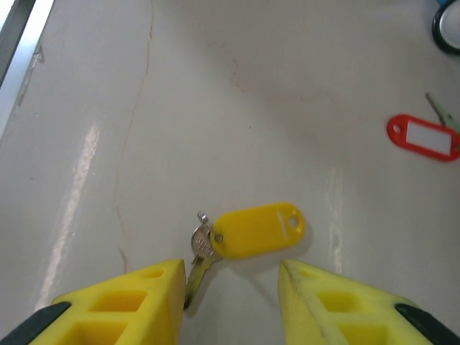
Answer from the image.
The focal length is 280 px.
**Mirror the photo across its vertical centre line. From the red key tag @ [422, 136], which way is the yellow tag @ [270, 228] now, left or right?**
right

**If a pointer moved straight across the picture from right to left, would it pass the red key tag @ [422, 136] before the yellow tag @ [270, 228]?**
yes

